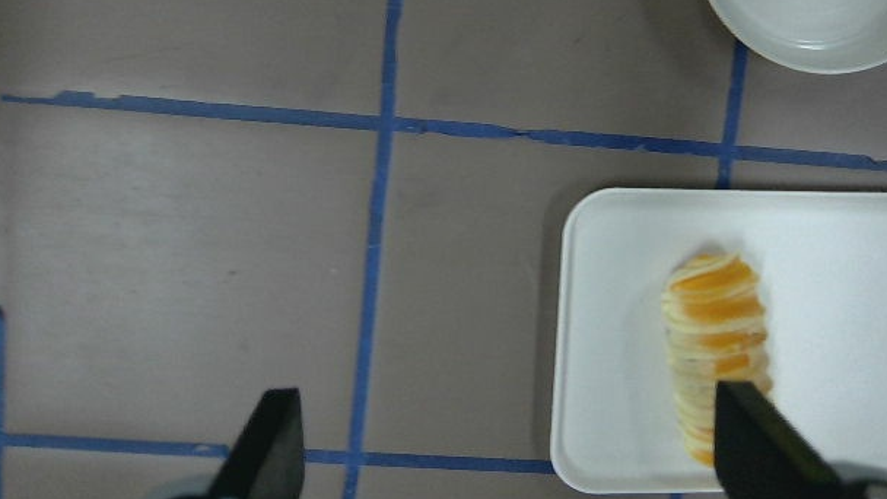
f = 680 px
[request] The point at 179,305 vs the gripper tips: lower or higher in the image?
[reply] higher
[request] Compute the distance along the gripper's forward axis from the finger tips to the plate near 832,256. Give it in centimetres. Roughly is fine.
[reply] 32 cm
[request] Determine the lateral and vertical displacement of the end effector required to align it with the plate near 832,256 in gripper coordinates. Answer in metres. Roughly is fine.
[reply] 0.26 m right, 0.05 m down
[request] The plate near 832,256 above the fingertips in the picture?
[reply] yes
